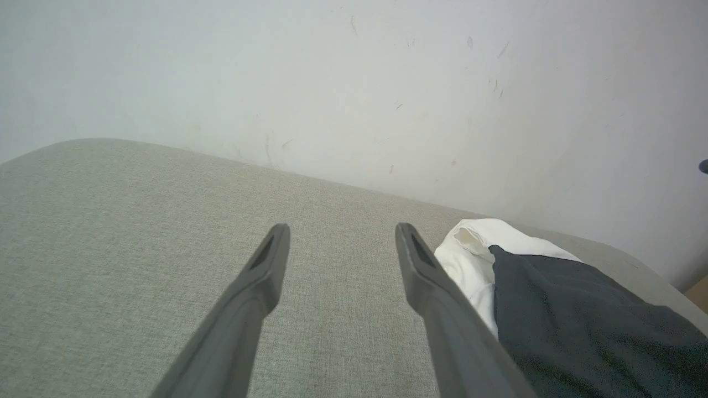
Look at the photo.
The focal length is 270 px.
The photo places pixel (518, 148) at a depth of five hundred seventy-one millimetres.
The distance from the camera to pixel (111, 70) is four hundred seventy-five millimetres.
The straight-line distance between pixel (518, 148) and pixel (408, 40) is three hundred twenty-six millimetres.
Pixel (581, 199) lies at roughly six hundred forty-three millimetres from the camera.
